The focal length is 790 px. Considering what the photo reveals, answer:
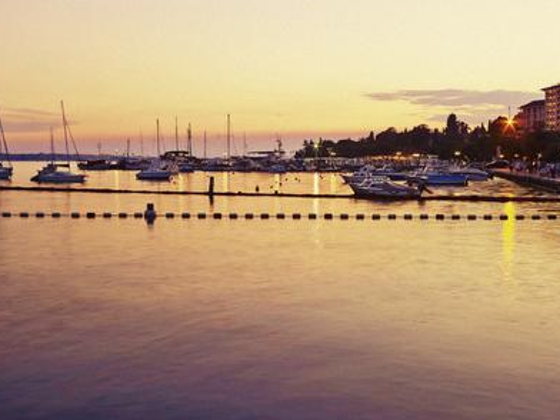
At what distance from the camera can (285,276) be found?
21951mm

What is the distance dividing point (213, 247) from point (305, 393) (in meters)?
17.9

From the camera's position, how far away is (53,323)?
16.0 m

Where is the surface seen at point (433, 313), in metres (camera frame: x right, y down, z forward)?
(3.22, 2.17, 16.35)

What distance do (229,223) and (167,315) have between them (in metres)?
21.4

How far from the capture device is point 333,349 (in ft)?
44.4

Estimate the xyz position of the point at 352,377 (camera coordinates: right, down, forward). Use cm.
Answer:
(109, 252, 1178)

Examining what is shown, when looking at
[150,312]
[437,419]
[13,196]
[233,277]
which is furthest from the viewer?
[13,196]

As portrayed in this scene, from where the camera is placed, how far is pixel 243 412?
1034 cm

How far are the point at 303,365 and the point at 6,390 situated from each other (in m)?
4.40

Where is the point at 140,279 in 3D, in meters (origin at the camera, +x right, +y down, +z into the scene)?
(-3.77, 1.88, 21.66)

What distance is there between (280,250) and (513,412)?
17.9 m

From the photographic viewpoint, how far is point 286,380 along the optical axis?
11723 millimetres

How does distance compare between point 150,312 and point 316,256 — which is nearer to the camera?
point 150,312

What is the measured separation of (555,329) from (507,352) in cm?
212

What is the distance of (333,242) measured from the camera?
98.6ft

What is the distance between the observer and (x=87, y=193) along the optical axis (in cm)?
6916

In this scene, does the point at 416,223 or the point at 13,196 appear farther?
the point at 13,196

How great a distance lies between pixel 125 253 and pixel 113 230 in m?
8.01

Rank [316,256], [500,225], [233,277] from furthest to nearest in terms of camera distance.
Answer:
[500,225], [316,256], [233,277]

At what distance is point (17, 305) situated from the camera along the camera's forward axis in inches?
708

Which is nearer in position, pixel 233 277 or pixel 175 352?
pixel 175 352

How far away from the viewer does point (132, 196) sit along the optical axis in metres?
65.1
